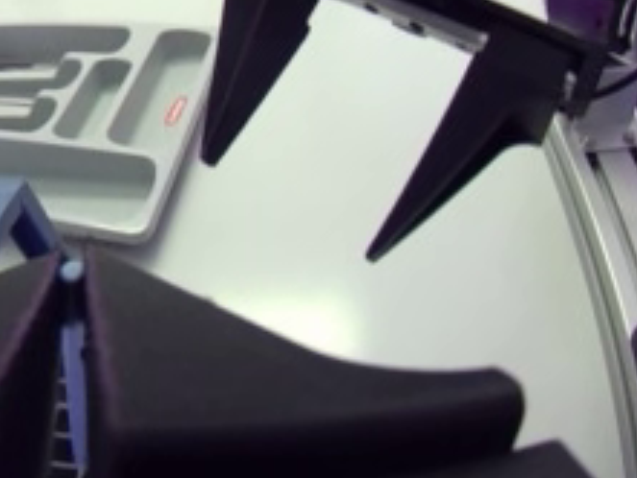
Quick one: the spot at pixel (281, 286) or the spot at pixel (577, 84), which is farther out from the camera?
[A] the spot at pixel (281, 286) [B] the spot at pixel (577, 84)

A

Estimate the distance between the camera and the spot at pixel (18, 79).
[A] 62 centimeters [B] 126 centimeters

A

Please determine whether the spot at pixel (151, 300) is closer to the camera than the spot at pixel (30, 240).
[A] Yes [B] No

A

